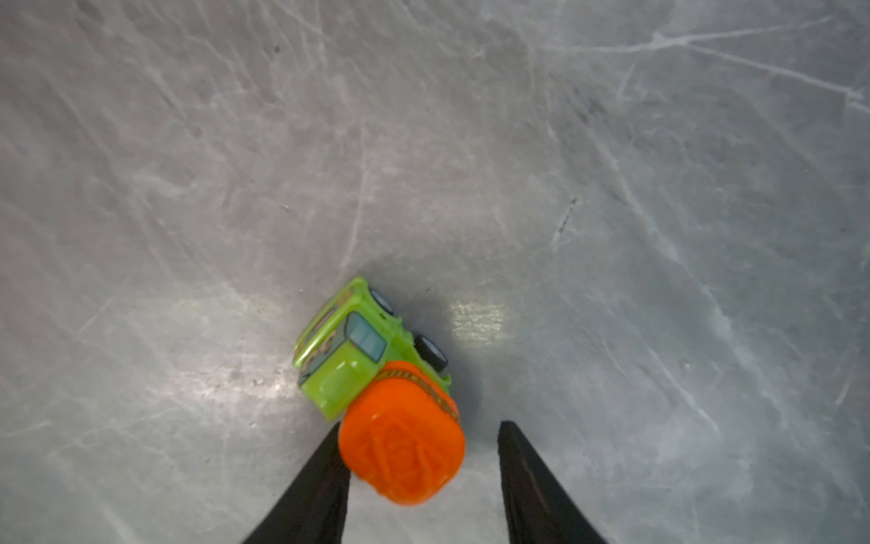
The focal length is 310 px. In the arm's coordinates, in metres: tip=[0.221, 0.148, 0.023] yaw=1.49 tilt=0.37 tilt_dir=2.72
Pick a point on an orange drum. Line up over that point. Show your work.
Orange drum: at (403, 441)
Going straight down, the gripper lands at: (420, 437)
Gap right in the picture ~ -0.007 m
Gap up in the picture ~ 0.014 m
Picture right, in the arm's axes = (cos(yaw), sin(yaw)) = (cos(1.49), sin(1.49)) = (0.081, 0.997)
Picture up, in the arm's axes = (-sin(yaw), cos(yaw)) = (-0.997, 0.081)
Move = gap right * picture right + gap up * picture up = -0.007 * (0.081, 0.997) + 0.014 * (-0.997, 0.081) = (-0.015, -0.006) m
Goal = tip + move = (0.221, 0.148) + (-0.015, -0.006) = (0.206, 0.142) m
Distance to move = sqrt((-0.015)**2 + (-0.006)**2) = 0.016 m
Lined up already (within 0.02 m)? 0.016 < 0.02, so yes
